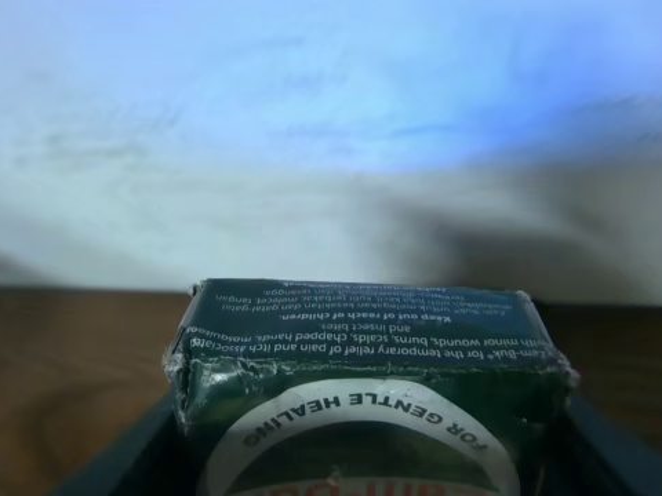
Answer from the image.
Between the point at (248, 339) and the point at (4, 285), the one more in the foreground is the point at (248, 339).
For the point at (13, 47) versus the point at (393, 342), closer to the camera is the point at (393, 342).
The range from the camera to the point at (62, 445) is 12.0 inches.
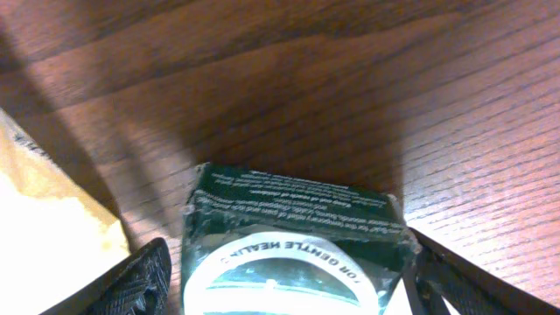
Between the point at (476, 34) and the point at (431, 205), the one more in the foreground is the point at (476, 34).
For the point at (535, 289) versus the point at (340, 262), closer to the camera is the point at (340, 262).
The range from the camera to the point at (272, 263) is 2.8 inches.
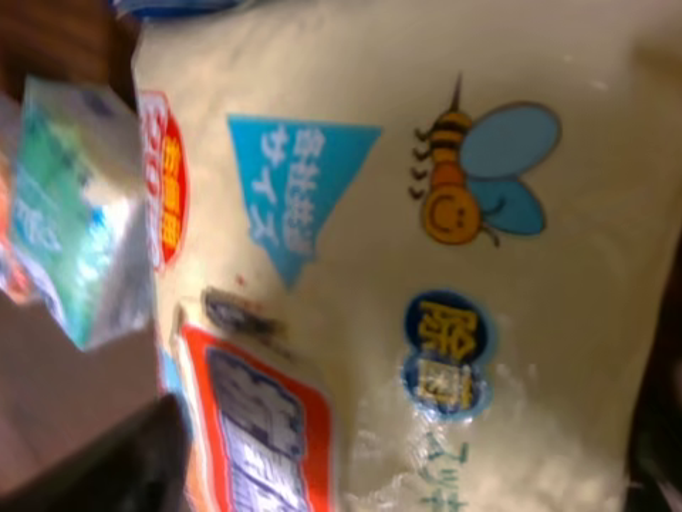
The range from the camera to the point at (232, 141) is 3.1 inches.
